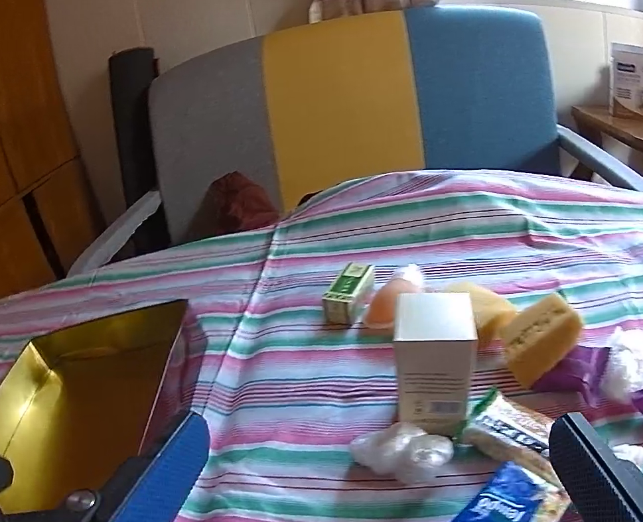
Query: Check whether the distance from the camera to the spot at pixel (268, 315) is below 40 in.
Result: Yes.
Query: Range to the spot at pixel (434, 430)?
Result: About 27.3 cm from the camera.
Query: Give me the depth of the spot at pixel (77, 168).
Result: Maybe 140.1 cm.
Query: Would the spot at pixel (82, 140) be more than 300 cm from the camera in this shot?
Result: No.
